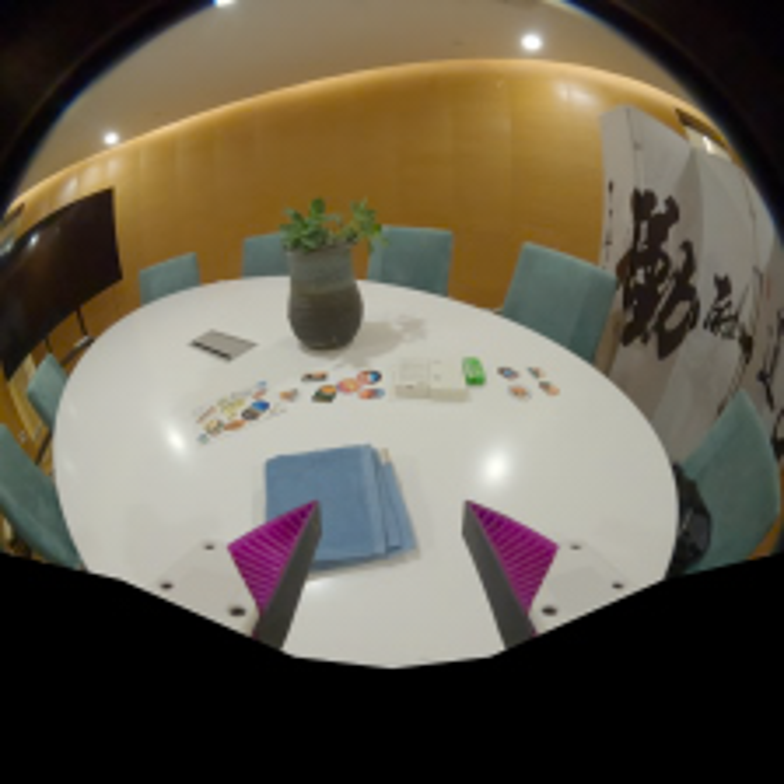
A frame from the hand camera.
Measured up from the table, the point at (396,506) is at 2 cm.
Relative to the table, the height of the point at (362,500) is 4 cm.
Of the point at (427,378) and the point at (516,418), the point at (427,378) is higher.
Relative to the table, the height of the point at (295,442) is 0 cm.
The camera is 39 cm above the table.
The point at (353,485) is 5 cm above the table.
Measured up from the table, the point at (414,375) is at 3 cm.
